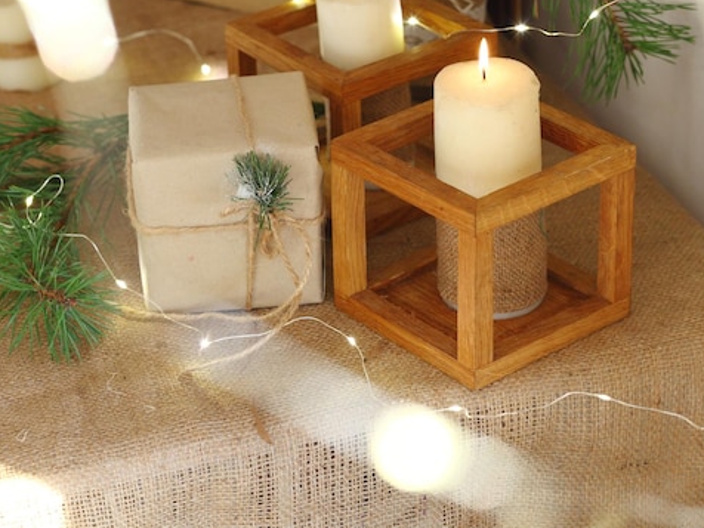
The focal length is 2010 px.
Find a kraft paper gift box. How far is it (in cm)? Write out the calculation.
Position in the image: (209, 191)
Endpoints: (218, 82), (227, 309)
Size in pixels = sqrt((227 - 218)**2 + (309 - 82)**2) = 227 px
Real size ~ 14.1 cm
Distance = focal length * real size / size in pixels = 2010 * 14.1 / 227 = 124.9 cm
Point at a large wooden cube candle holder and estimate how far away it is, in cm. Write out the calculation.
Position in the image: (476, 224)
Endpoints: (334, 247), (630, 247)
Size in pixels = 630 - 334 = 296 px
Real size ~ 17.9 cm
Distance = focal length * real size / size in pixels = 2010 * 17.9 / 296 = 121.6 cm
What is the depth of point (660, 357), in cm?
122.3
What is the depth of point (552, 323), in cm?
123.0
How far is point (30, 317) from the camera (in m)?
1.248
